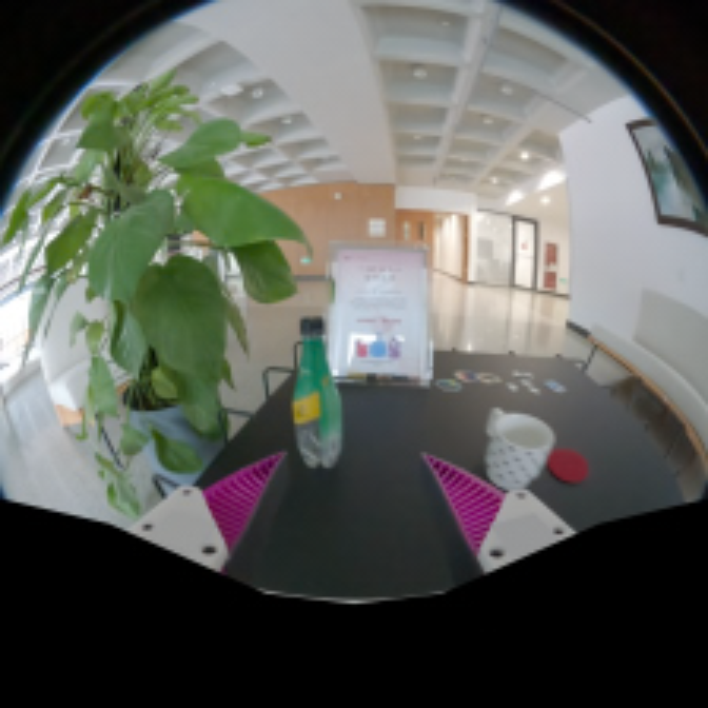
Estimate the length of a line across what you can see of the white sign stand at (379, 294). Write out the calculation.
Actual size ≈ 30.0 cm
Edge pixels: (379, 248), (379, 374)
Size in pixels = 374 - 248 = 126 px
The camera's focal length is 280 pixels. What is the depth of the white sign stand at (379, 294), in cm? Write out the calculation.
Distance from the camera = focal length · actual size / size in pixels = 280 · 30.0 / 126 = 66.7 cm
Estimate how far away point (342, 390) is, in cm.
60.6
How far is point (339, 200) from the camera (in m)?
6.731
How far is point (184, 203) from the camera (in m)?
0.336
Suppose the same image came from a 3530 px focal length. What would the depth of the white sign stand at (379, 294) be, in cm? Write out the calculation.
Distance from the camera = focal length · actual size / size in pixels = 3530 · 30.0 / 126 = 840.5 cm
